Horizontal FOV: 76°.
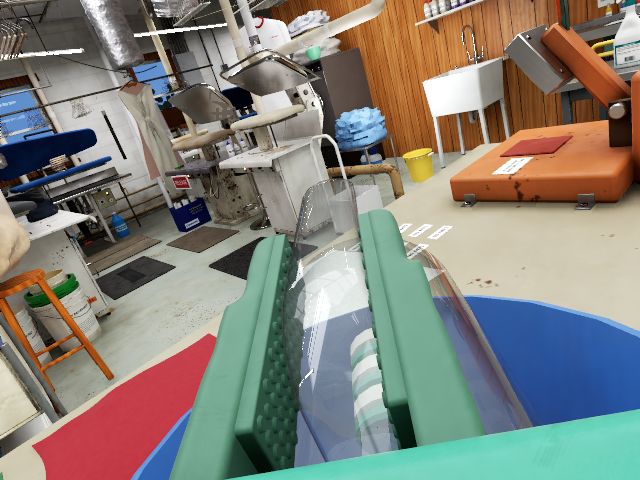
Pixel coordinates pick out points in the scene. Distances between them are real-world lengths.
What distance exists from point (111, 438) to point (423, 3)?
182.84 inches

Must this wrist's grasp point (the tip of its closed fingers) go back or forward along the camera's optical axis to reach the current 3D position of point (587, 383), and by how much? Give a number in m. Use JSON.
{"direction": "forward", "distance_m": 0.087}

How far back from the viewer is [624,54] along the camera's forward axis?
150.7 cm

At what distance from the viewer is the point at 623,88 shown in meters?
0.652

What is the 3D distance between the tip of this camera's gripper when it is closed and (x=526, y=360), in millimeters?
190

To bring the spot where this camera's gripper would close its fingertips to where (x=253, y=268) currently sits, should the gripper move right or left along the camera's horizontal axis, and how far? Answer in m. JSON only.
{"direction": "left", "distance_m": 0.022}

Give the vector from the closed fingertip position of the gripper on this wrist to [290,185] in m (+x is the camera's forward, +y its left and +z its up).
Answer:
(3.123, 0.239, 0.432)

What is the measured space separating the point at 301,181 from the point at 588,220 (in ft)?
9.290

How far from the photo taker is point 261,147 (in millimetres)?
3585

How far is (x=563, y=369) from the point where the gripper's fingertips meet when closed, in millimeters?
190

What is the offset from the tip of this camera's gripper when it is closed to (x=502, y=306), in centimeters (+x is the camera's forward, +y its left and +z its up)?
(12.1, -11.6, -4.7)

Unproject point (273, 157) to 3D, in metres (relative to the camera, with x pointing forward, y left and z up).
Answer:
(3.041, 0.345, 0.613)

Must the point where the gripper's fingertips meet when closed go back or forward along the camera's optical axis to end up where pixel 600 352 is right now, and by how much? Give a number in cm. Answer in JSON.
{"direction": "forward", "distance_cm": 7.9}

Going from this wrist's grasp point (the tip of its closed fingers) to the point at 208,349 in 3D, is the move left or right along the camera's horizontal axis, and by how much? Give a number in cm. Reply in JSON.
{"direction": "left", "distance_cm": 15.7}

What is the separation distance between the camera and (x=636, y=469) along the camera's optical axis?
1.47 inches

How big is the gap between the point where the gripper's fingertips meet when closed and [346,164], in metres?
4.768

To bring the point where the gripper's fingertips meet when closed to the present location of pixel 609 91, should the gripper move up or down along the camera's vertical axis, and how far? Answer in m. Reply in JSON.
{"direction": "up", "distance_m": 0.235}

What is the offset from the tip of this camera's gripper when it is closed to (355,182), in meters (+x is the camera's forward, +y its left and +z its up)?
(4.508, -0.400, 0.650)

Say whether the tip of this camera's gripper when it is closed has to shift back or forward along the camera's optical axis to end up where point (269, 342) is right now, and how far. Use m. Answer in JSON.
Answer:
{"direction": "back", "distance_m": 0.057}

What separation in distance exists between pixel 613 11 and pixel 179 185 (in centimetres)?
427.0
